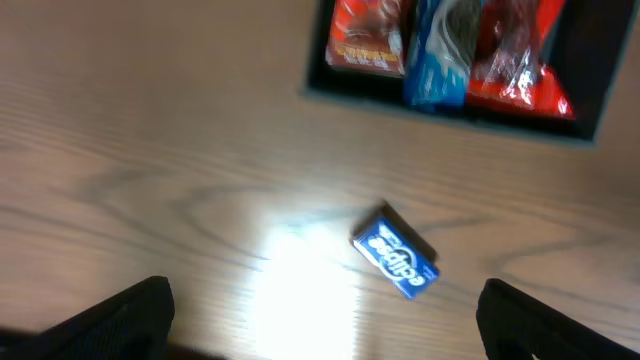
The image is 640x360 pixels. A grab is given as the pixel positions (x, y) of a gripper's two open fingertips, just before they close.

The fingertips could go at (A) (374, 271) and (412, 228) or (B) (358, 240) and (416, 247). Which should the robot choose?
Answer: A

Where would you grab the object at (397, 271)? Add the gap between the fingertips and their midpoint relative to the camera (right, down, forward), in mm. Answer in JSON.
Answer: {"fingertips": [[371, 271], [417, 230]], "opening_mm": 58, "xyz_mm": [66, 65, 301]}

